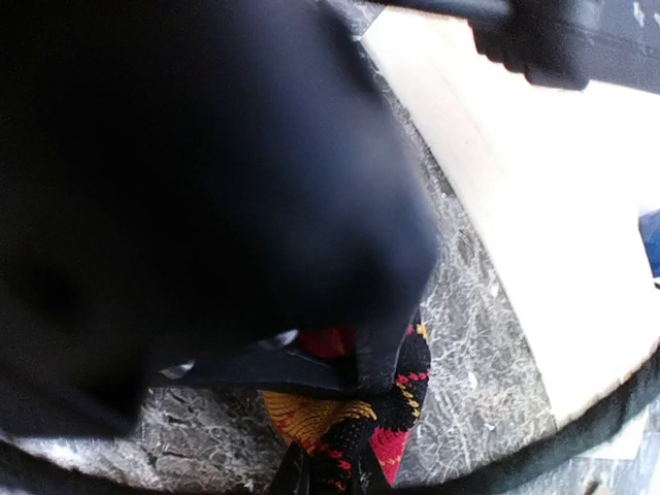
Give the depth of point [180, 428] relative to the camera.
8.9 cm
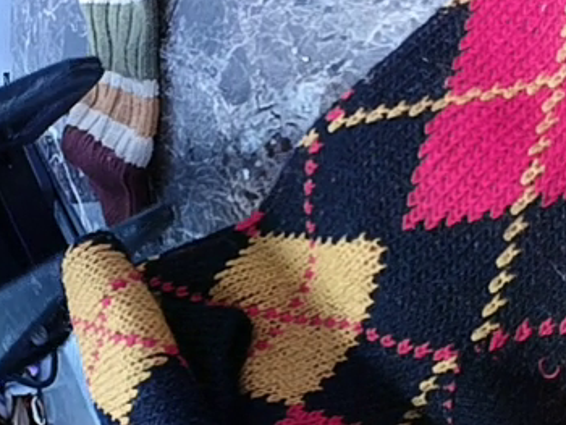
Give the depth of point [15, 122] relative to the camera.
14.4 cm
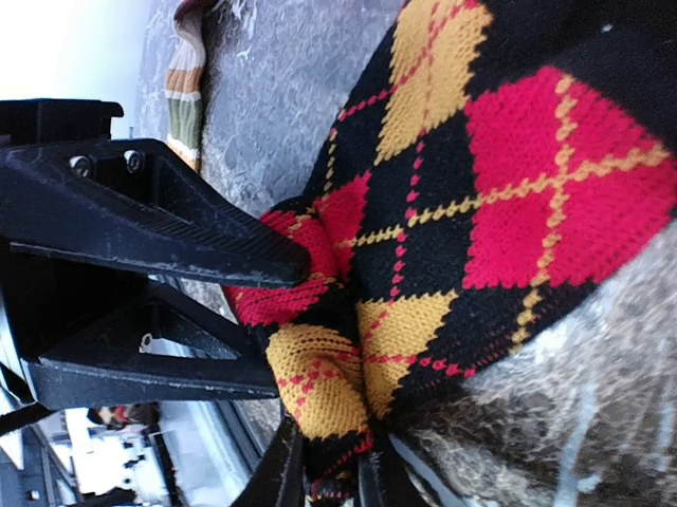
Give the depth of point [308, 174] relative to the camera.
11.7 cm
